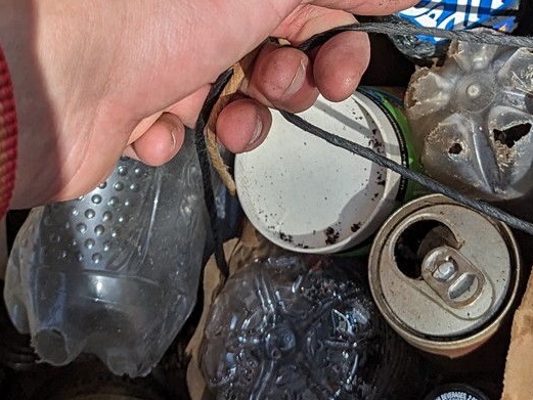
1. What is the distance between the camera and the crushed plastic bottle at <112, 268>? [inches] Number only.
20.9
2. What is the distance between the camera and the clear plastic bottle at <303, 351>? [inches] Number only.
20.5
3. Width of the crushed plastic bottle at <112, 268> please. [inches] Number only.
2.7
